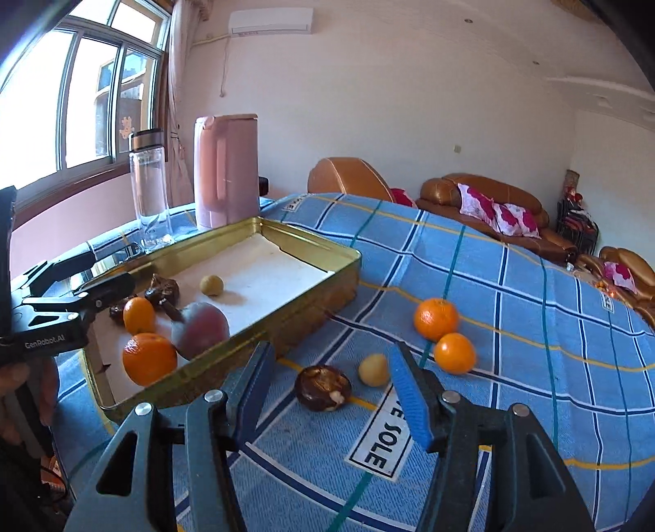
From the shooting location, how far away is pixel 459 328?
0.823ft

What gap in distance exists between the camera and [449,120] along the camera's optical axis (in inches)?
83.20

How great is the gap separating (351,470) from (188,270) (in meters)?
0.30

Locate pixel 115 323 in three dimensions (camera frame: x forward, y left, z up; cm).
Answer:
(19.8, 23.5, -4.6)

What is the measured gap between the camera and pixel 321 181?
1575 mm

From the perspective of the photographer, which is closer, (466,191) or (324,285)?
(324,285)

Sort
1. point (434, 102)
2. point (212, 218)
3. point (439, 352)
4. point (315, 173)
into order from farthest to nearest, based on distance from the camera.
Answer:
point (434, 102) > point (315, 173) > point (212, 218) > point (439, 352)

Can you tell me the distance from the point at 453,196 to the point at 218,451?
2.59 meters

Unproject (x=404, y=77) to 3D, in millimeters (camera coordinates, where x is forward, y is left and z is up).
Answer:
(1846, -751, 2076)

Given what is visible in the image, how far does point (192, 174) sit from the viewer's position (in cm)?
197.7

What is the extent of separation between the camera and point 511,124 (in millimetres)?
2088

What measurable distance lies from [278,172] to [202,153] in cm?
220.6

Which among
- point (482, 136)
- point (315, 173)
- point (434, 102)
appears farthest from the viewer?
point (482, 136)

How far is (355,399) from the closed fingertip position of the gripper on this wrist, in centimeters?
7.2

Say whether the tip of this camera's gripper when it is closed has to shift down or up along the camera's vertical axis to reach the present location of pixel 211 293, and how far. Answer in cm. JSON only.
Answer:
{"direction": "up", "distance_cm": 2.3}

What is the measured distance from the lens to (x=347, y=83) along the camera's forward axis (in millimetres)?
1866

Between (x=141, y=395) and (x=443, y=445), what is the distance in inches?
6.00

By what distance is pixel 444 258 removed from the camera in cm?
34.1

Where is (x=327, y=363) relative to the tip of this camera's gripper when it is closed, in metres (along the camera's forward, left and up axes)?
(0.076, 0.004, -0.033)

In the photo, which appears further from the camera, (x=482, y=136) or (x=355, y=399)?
(x=482, y=136)

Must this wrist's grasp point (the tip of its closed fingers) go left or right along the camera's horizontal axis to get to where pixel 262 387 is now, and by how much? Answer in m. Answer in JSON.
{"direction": "left", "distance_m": 0.028}

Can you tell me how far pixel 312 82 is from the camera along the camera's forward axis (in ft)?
6.03

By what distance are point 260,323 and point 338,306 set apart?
11.0 cm

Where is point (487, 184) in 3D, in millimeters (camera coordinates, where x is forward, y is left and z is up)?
(2289, -1783, 1104)

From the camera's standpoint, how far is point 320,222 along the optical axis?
42.8 cm

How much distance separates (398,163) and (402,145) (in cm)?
20.4

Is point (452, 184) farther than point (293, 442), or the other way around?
point (452, 184)
